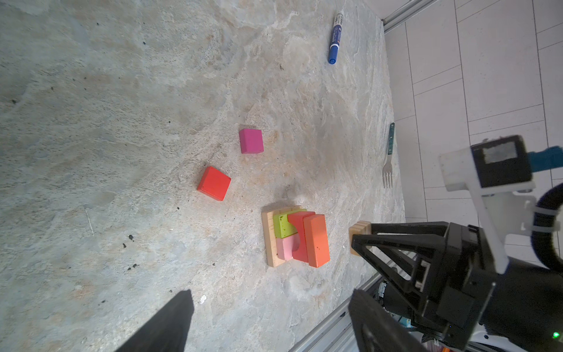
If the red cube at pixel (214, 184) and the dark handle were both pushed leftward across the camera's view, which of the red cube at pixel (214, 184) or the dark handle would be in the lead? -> the red cube
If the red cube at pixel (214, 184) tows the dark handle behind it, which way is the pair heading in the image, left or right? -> left
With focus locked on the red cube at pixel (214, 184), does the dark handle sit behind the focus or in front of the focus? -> behind the focus
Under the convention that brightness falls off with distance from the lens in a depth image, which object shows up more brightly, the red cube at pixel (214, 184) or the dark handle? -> the red cube
